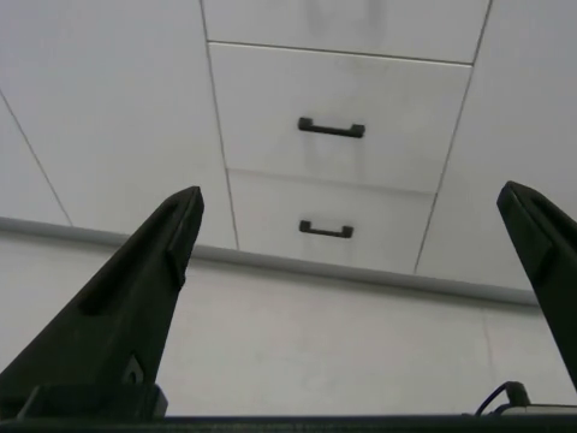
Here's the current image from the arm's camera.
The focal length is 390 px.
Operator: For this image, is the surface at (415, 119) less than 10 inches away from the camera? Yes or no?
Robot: No
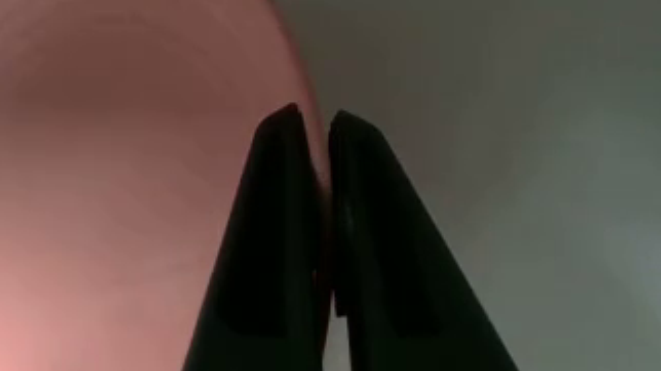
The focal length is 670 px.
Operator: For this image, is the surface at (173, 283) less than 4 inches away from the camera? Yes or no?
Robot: No
